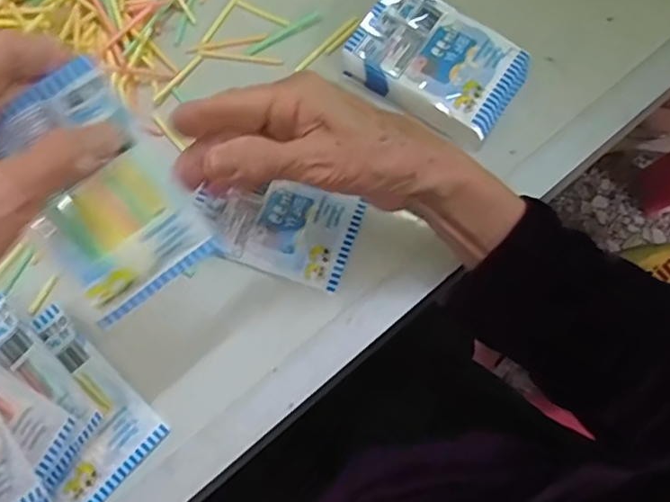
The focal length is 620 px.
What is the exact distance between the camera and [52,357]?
0.35 m

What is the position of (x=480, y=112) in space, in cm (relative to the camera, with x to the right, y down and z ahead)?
(9.3, -8.9, 38.6)

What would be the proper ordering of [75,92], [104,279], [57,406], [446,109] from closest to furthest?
[75,92] → [104,279] → [57,406] → [446,109]

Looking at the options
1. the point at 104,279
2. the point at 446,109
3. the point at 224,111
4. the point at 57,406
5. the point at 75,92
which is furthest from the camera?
the point at 446,109

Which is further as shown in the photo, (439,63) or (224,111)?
(439,63)

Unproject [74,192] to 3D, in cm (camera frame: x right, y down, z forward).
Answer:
(-11.0, -2.5, 26.1)

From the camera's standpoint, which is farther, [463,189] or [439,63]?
[439,63]

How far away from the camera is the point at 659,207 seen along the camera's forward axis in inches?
34.90

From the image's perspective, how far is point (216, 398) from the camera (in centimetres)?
36.0

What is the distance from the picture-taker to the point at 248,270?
380mm

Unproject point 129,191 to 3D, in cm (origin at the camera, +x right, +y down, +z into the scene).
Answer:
(-9.0, -2.7, 27.1)

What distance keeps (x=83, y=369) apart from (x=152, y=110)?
6.69 inches

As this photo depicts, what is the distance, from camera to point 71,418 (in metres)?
0.34

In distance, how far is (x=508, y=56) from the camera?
1.277 feet

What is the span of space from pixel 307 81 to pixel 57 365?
0.21m

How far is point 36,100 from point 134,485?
8.55 inches

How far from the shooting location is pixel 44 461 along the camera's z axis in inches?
13.29

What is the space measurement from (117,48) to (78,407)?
0.24 meters

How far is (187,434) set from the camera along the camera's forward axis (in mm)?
356

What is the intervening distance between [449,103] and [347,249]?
113 mm

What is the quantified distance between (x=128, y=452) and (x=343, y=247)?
0.17m

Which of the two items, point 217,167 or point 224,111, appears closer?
point 217,167

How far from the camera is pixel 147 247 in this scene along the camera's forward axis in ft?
0.92
